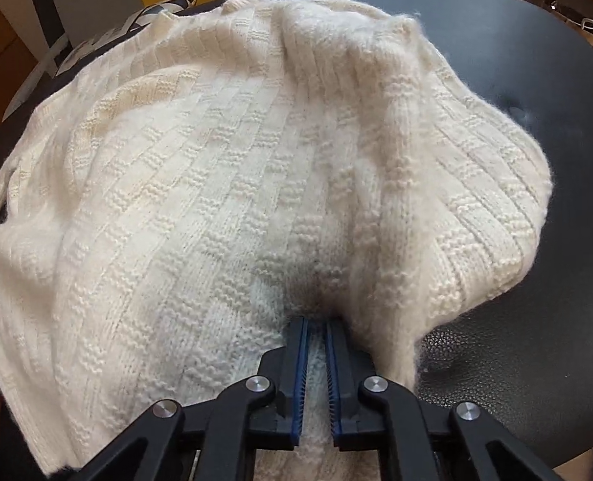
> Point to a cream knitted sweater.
x=236, y=177
